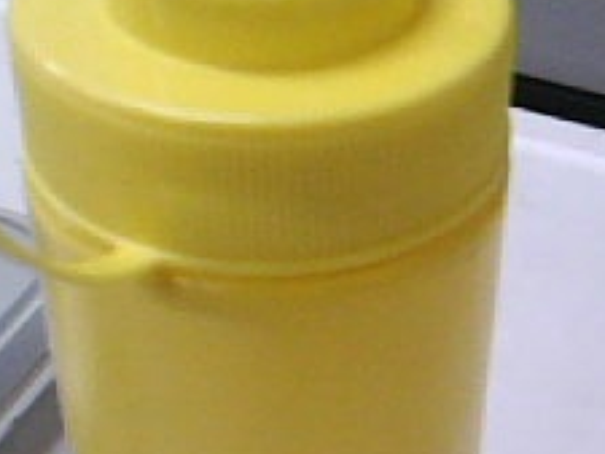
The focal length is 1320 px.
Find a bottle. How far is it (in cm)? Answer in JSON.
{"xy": [264, 52], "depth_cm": 14.1}
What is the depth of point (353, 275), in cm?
15.0
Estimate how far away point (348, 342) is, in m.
0.156
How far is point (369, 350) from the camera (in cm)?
15.8
